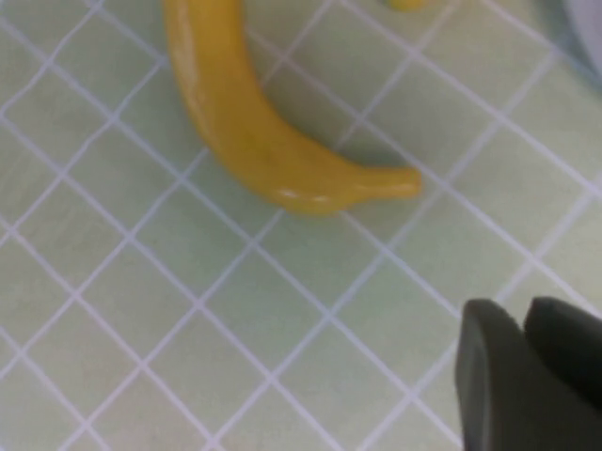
> How far does point 503,366 lie from the point of view of this shot, in cm?
9.0 cm.
> Is the separation between point 26,270 and the camera under 20 cm?
No.
> Point 63,62 nearer to the lens than point 579,297?
No.
> Roughly how far is point 63,62 from point 503,382 in the actual scene, in cm?
28.8 cm.
> Farther one, point 372,217 or point 503,382?
Point 372,217.
> Let me know the depth of point 258,423. (Unit: cm)
27.3 cm.
